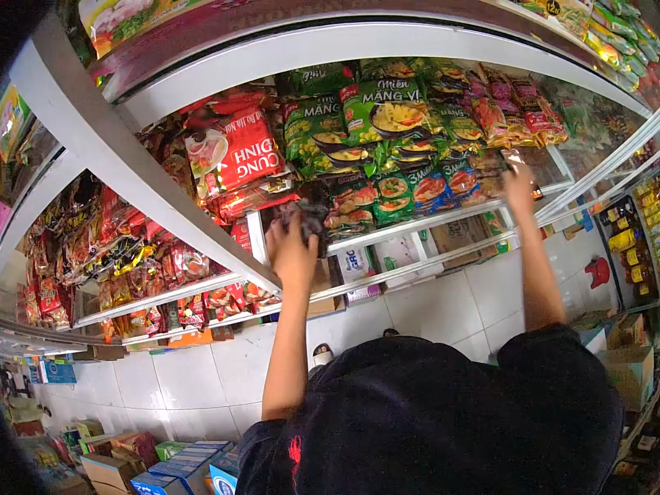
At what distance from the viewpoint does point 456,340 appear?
117.7 centimetres

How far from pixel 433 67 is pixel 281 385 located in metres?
0.598

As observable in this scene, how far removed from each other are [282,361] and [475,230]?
0.990m

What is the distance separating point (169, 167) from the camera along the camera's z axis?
34.6cm

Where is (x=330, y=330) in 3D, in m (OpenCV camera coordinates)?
(-0.002, 0.455, 1.342)

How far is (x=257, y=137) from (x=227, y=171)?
68 mm

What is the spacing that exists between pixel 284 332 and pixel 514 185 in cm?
46.9

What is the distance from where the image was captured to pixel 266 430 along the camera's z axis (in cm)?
26.7

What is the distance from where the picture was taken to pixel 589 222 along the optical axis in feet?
3.573

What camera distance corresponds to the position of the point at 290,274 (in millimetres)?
390

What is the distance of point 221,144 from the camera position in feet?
1.139

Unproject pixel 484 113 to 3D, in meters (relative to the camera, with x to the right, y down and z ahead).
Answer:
(0.321, -0.292, 0.413)

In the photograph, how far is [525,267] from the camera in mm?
328

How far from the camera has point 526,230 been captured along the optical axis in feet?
1.095

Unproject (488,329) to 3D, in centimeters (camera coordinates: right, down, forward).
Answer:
(87.8, 46.4, 116.6)

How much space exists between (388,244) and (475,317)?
701 millimetres

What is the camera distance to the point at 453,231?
986 mm
